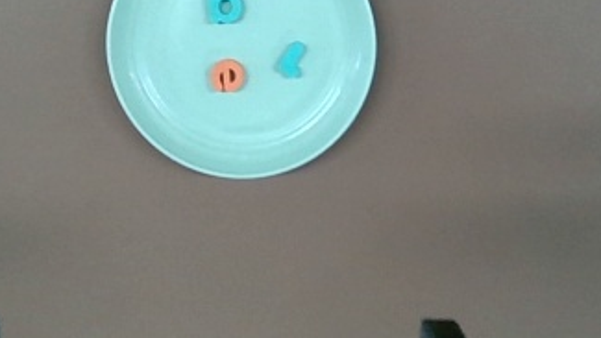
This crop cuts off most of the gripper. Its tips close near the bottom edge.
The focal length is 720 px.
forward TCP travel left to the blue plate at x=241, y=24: 38.9 centimeters
